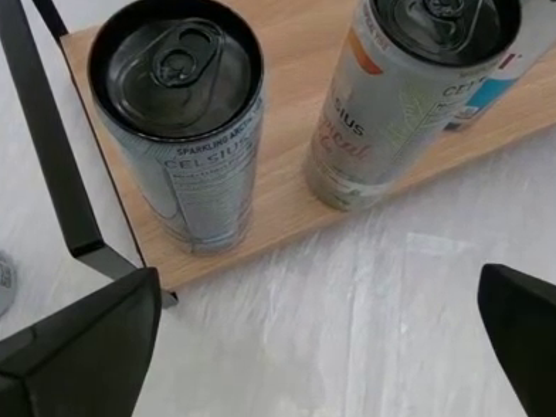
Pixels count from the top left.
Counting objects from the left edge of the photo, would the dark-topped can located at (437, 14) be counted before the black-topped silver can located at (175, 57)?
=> no
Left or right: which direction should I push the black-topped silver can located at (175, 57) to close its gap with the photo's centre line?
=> right
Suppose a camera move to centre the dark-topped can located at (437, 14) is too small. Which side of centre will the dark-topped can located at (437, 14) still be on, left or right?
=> right
